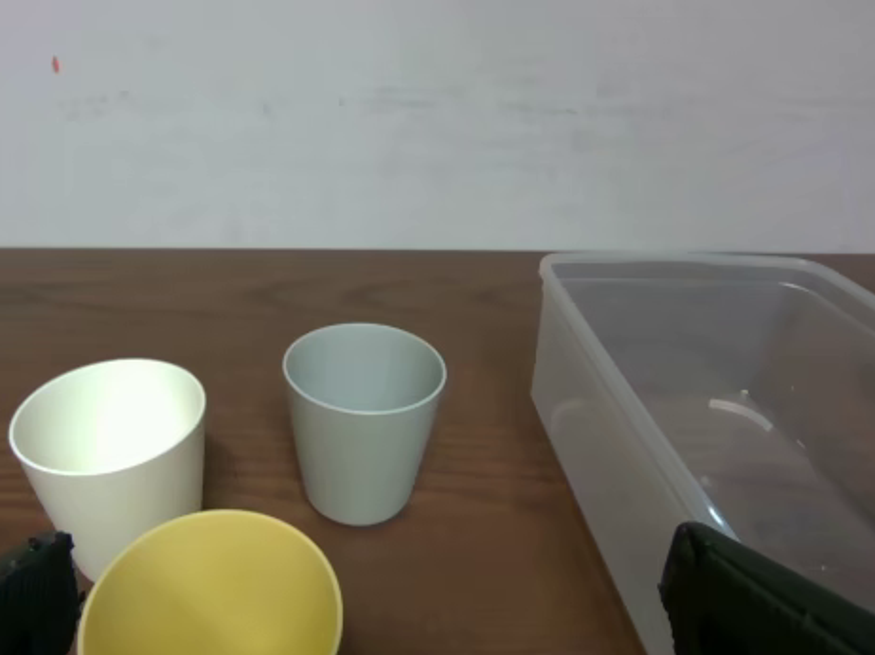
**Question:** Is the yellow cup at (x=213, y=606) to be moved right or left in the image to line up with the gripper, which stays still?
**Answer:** right

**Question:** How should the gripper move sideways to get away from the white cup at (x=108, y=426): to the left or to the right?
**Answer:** right

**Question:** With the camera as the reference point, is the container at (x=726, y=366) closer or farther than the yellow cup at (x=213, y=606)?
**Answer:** farther

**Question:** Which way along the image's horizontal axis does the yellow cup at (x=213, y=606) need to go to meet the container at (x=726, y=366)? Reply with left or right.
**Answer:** right

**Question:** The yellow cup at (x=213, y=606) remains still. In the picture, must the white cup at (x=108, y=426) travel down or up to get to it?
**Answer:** down

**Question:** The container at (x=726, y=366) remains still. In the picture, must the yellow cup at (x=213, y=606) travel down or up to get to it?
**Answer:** up

